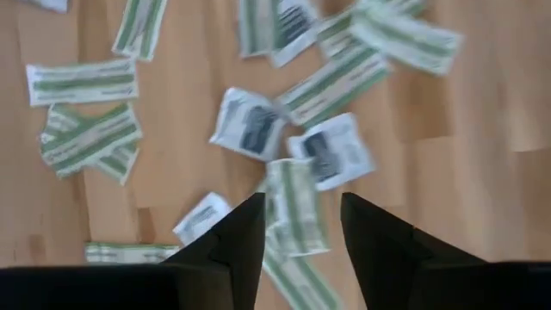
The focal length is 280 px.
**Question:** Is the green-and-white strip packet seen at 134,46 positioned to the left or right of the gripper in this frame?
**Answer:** Left.

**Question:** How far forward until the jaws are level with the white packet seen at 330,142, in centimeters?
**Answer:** 11.4 cm.

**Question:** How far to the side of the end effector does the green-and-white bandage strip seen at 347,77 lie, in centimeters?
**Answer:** Right by 4.2 cm.

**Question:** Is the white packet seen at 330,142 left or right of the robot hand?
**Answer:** Right.

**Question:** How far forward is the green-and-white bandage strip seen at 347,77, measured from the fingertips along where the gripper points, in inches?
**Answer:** 5.2 in.

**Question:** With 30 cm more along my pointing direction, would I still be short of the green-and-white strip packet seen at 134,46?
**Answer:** No.

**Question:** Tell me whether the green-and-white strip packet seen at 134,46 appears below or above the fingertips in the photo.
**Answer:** Above.

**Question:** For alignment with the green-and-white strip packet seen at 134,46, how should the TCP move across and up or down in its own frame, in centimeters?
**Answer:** Left by 13.3 cm, up by 6.0 cm.

